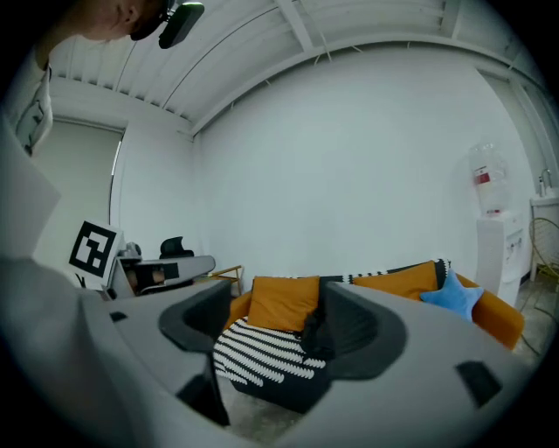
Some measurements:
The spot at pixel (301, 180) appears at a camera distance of 1.00 m.
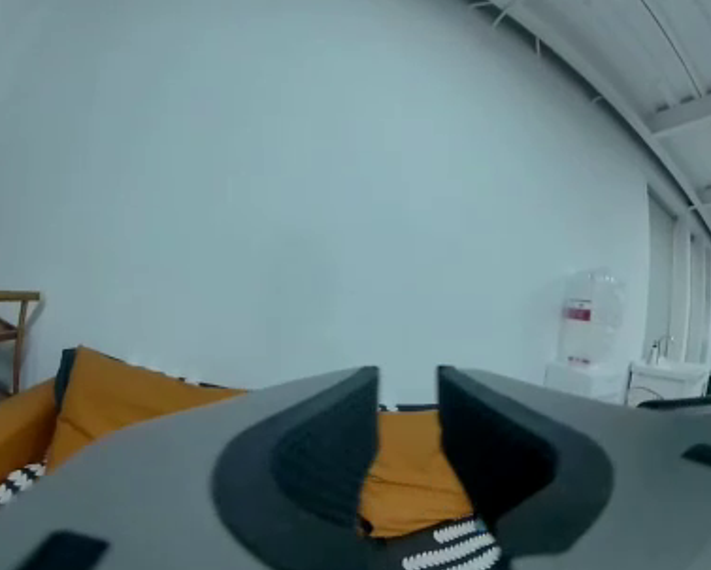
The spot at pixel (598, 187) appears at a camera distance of 1.35 m.
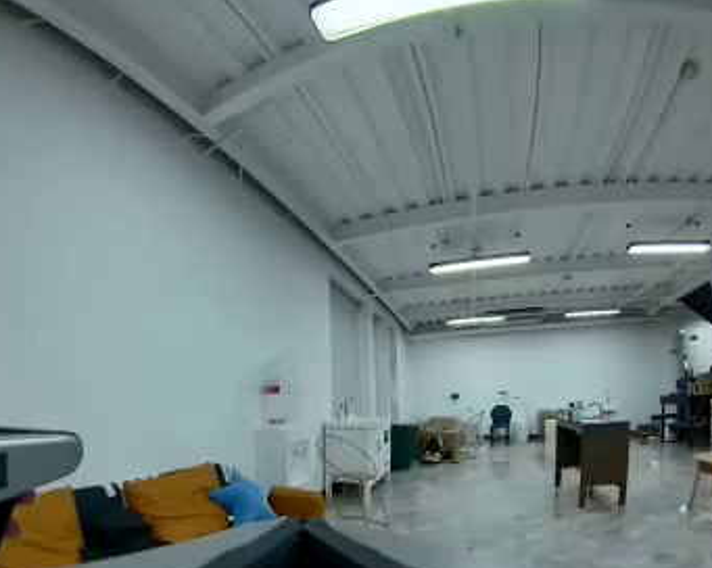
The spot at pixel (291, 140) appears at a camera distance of 2.29 m.
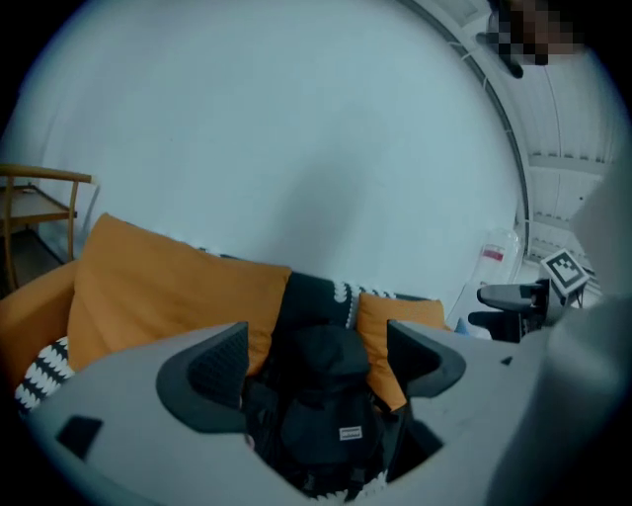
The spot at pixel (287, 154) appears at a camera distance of 0.36 m.
